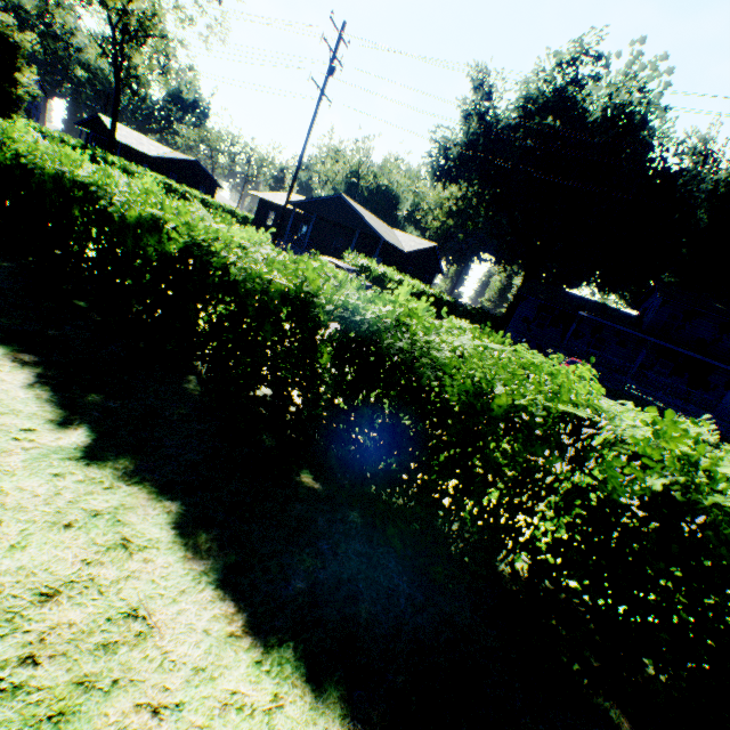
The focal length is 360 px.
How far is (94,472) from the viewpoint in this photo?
251 centimetres

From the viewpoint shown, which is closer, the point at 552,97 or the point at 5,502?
the point at 5,502

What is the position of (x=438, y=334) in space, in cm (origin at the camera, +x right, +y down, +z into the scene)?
(54, -22, 265)

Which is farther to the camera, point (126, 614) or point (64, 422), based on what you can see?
point (64, 422)

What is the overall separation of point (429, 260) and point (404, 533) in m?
40.2

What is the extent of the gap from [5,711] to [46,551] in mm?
730

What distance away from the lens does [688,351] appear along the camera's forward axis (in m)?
25.6

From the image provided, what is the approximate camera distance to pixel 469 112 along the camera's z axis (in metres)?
47.4

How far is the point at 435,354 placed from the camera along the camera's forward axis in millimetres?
2568

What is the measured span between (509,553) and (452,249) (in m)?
83.2

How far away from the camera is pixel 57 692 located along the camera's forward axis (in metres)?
1.45

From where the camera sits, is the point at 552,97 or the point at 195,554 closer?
the point at 195,554

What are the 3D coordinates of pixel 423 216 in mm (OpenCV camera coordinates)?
(12312, -31198, 76500)

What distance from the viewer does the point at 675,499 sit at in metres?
1.93

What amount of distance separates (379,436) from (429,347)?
0.86 m

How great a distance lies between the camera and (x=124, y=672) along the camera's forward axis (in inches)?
62.4

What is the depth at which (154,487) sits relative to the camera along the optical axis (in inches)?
102

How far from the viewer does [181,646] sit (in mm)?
1759

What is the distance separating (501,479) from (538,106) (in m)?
55.1

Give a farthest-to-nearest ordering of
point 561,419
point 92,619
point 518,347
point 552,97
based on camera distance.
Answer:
point 552,97 > point 518,347 > point 561,419 > point 92,619

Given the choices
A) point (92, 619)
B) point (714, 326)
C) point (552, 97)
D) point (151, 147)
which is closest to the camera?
point (92, 619)

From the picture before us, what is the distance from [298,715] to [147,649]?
0.76 meters

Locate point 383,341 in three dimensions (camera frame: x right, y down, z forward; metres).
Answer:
(0.14, -0.17, 2.69)
